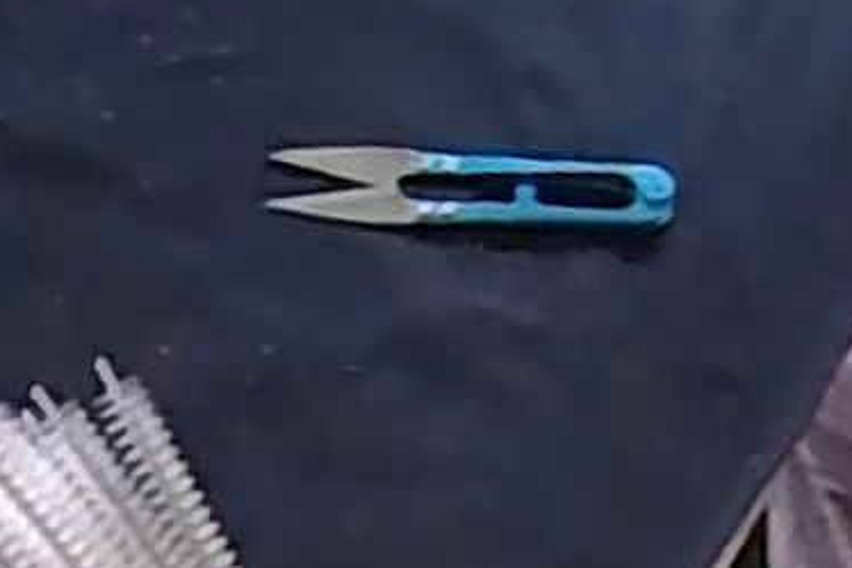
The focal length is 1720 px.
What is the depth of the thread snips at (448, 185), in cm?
52.5
